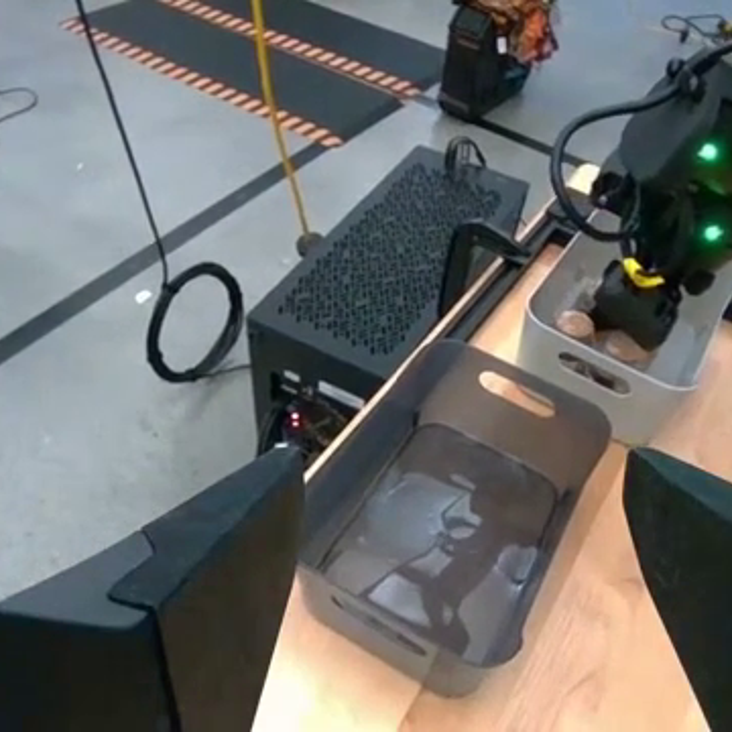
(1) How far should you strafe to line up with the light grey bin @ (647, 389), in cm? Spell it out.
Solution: Right: sixteen centimetres.
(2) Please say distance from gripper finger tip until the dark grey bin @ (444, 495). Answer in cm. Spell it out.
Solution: Thirty-seven centimetres.
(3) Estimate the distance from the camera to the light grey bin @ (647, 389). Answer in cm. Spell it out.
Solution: Forty-seven centimetres.
